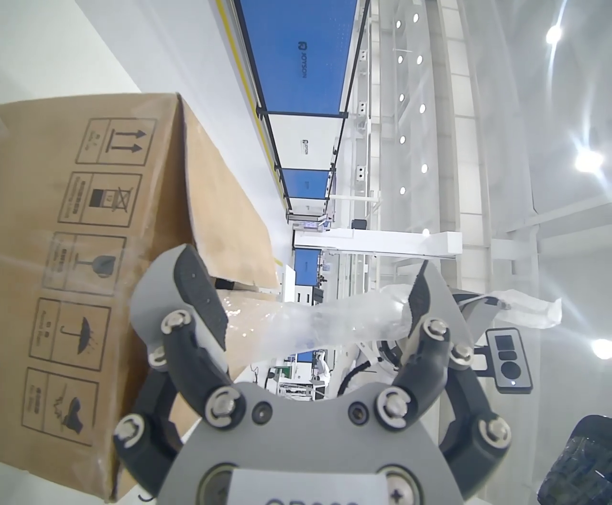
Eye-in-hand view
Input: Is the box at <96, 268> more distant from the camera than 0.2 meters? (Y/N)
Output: N
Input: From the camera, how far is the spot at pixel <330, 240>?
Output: 6.10 meters
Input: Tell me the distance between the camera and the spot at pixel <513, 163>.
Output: 4.40 meters
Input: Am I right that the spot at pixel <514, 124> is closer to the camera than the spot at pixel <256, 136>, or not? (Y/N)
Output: N
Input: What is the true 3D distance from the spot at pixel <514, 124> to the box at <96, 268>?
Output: 6.43 meters
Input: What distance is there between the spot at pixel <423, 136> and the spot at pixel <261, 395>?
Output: 7.38 meters
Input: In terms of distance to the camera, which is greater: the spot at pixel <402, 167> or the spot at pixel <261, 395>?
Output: the spot at pixel <402, 167>
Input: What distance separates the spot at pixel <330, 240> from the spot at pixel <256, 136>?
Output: 3.65 meters
